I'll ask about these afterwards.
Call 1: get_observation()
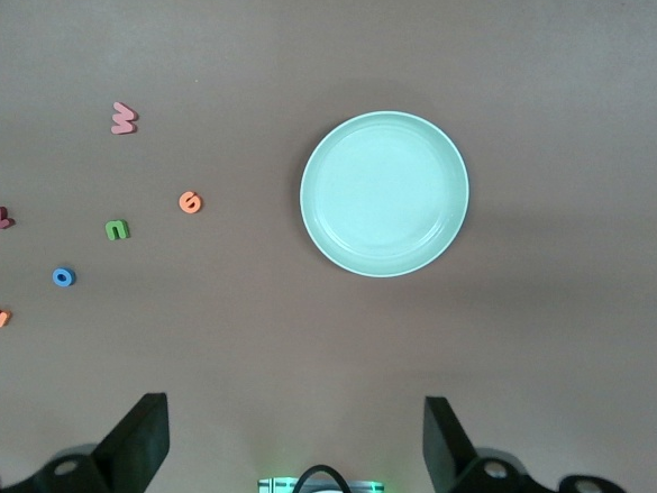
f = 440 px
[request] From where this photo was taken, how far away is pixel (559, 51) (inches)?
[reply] 19.2 in
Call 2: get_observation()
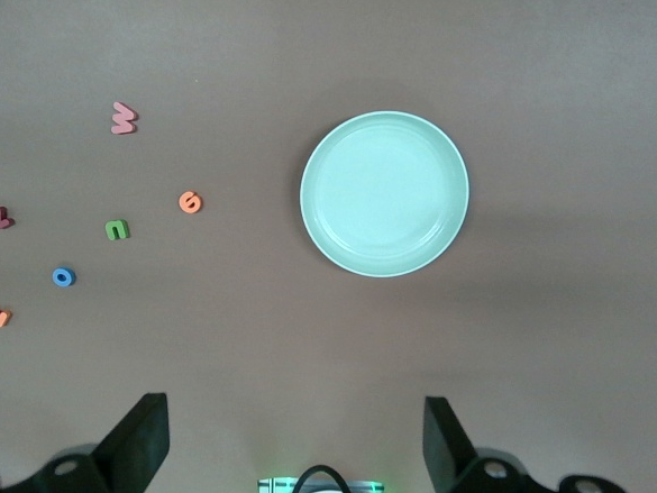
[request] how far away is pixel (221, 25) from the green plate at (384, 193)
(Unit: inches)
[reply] 10.5 in
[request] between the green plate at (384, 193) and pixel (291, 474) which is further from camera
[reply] pixel (291, 474)
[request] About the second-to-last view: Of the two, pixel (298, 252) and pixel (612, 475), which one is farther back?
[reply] pixel (612, 475)
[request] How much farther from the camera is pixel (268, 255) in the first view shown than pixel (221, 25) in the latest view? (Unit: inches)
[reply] 3.2 in
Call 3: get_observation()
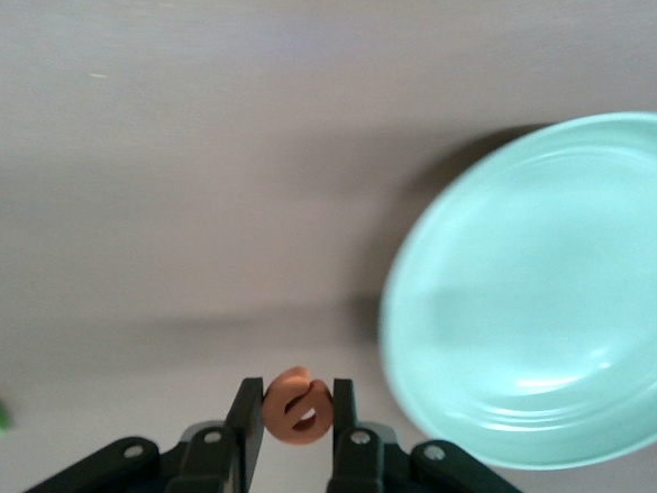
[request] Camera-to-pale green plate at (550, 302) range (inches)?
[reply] 9.3 in
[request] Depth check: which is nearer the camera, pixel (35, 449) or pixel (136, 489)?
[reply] pixel (136, 489)
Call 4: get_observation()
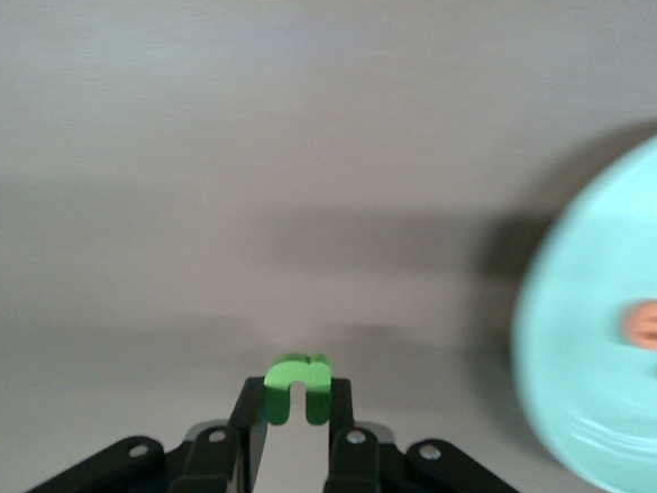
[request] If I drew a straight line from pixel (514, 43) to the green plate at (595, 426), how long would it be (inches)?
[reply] 7.8 in
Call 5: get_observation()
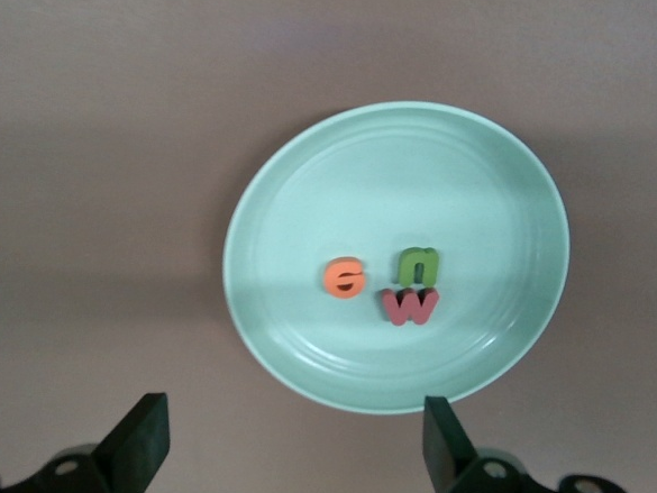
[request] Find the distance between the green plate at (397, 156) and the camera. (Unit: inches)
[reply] 9.6 in
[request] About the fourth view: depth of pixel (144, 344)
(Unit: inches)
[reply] 8.8 in
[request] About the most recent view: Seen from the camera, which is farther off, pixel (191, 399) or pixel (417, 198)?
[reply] pixel (191, 399)
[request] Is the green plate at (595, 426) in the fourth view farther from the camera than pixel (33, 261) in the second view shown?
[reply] no
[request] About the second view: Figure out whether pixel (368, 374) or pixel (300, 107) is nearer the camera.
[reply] pixel (300, 107)
